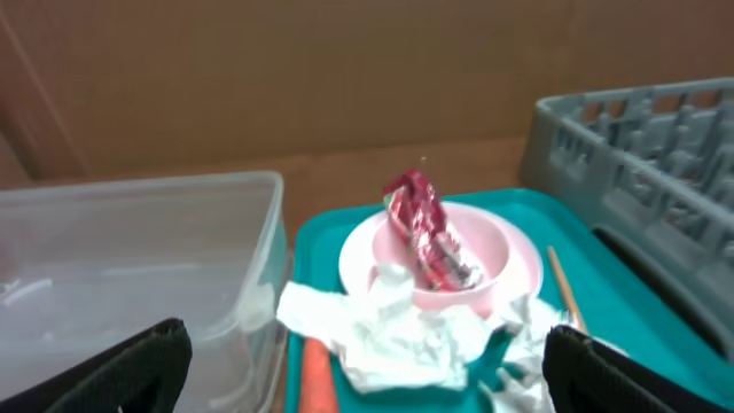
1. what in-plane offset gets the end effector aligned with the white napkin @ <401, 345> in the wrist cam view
About 2.4 cm right and 12.6 cm down.
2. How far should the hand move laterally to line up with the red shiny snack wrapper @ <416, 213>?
Best guess: 4.6 cm right.
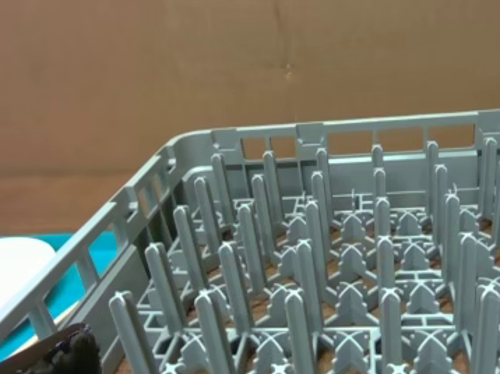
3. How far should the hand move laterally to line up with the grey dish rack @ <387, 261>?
Best guess: 5.6 cm right.
